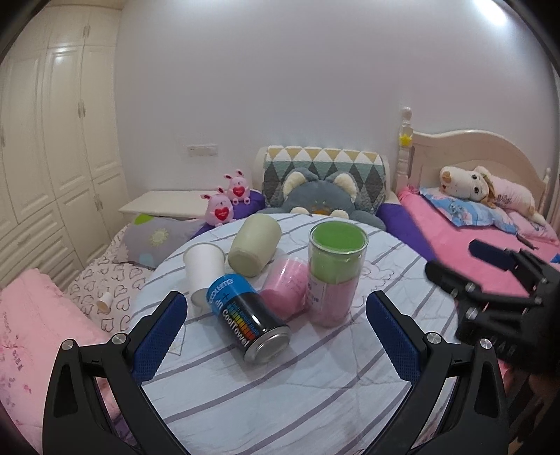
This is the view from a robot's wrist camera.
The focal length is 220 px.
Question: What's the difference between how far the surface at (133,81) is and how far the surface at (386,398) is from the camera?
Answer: It's 100.0 centimetres farther away.

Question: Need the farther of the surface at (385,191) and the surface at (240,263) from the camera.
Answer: Probably the surface at (385,191).

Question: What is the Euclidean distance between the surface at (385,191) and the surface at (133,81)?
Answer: Straight line: 203.4 centimetres.

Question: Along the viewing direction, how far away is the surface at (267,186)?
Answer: Its depth is about 114.6 centimetres.

